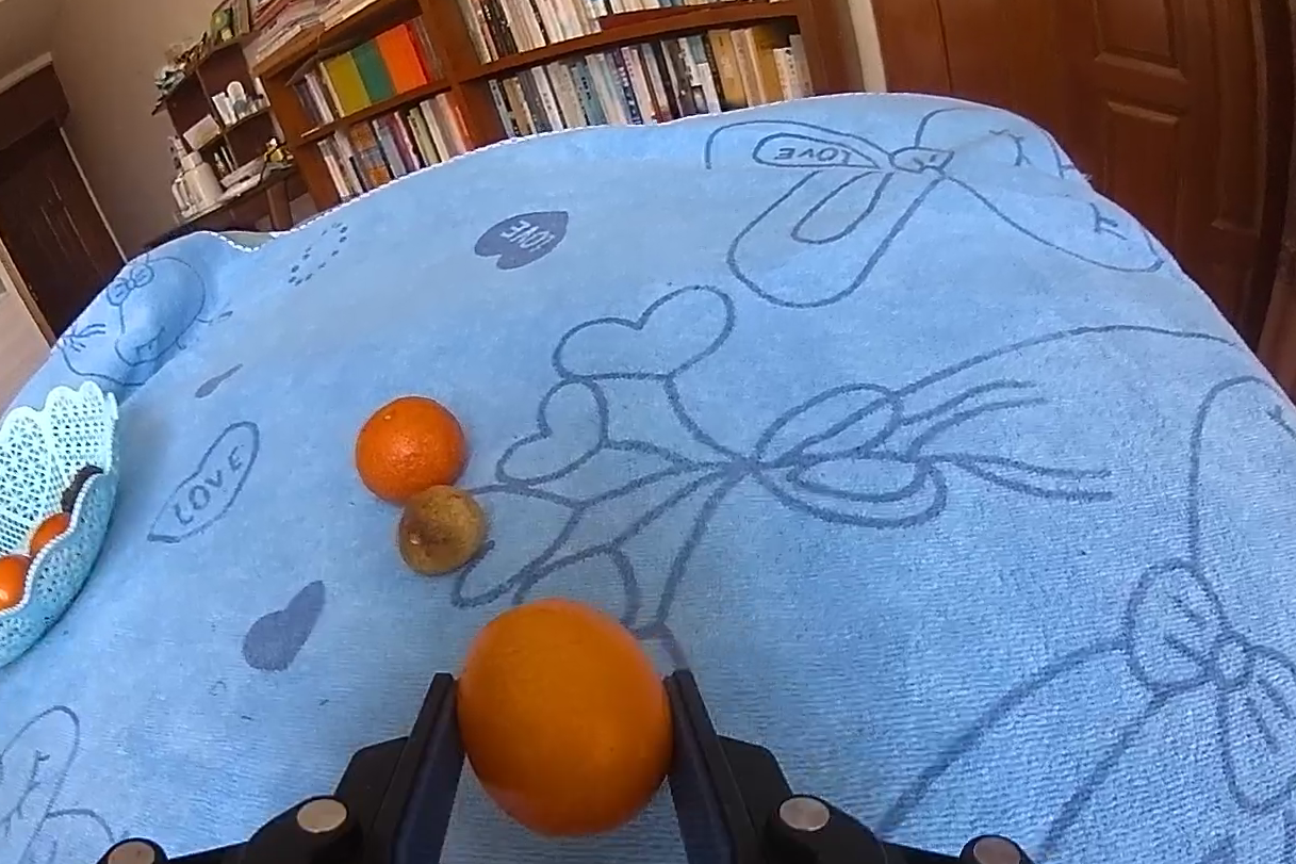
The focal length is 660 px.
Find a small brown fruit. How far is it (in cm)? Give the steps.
Location: (440, 534)
Edge pixels: (399, 550), (481, 508)
Apparent size = sqrt((481 - 399)**2 + (550 - 508)**2) = 92 px
Actual size ~ 2.8 cm
Depth = focal length * actual size / apparent size = 660 * 2.8 / 92 = 20.1 cm
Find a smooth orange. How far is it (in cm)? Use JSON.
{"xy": [2, 582], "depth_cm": 21.8}
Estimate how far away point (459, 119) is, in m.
1.372
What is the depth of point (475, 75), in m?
1.209
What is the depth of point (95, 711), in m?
0.206
